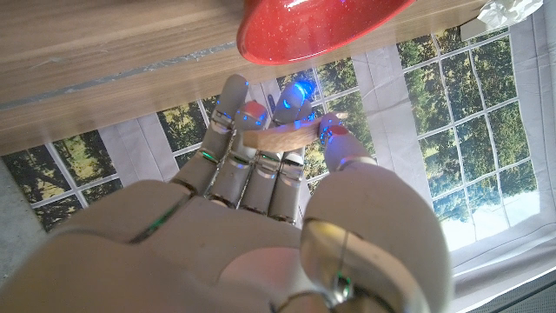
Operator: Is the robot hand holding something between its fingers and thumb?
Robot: Yes, it is holding a small light brown object.
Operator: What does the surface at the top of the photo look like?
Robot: It looks like a brown wood-grain surface.
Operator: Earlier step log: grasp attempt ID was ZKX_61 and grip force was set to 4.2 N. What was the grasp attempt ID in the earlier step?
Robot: ZKX_61
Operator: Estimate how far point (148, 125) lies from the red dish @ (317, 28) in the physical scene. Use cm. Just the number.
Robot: 49.5
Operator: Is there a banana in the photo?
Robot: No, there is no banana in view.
